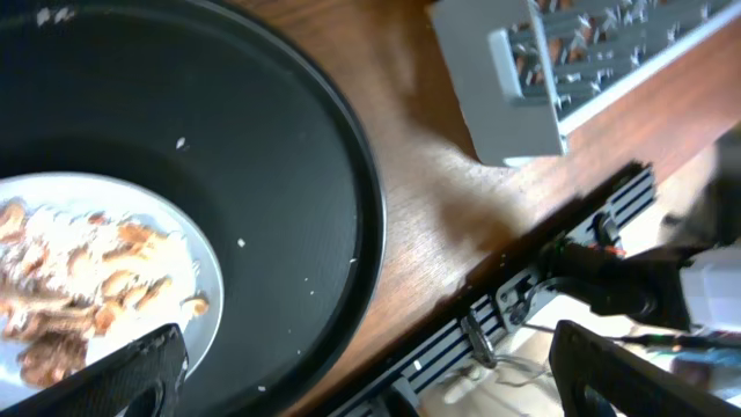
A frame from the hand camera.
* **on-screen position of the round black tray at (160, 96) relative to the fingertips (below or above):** above
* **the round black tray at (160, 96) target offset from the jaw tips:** 15cm left / 3cm up / 20cm forward
